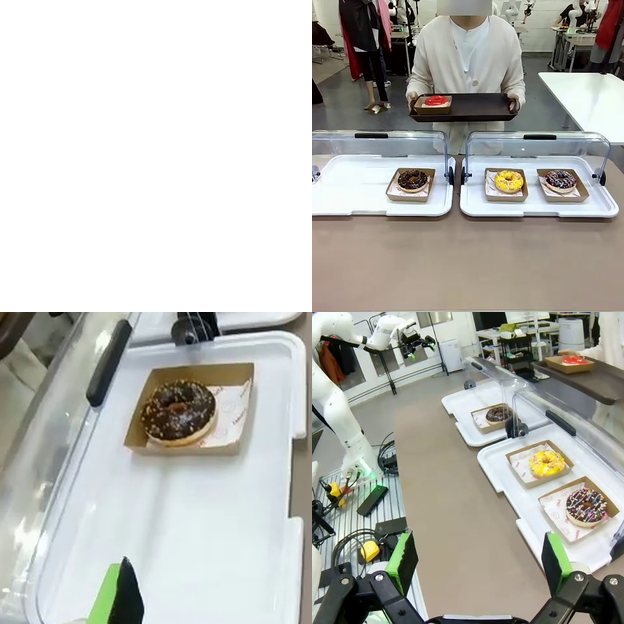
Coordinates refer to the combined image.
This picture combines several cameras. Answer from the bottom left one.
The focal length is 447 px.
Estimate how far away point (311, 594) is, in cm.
38.7
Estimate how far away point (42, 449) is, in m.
0.33
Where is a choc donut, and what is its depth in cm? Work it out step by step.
Location: (178, 410)
Opposite edges: (141, 410), (215, 410)
Apparent size = 215 − 141 = 74 px
True size ≈ 9.1 cm
Depth = focal length × true size ÷ apparent size = 447 × 9.1 ÷ 74 = 55.0 cm
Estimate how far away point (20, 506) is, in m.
0.31
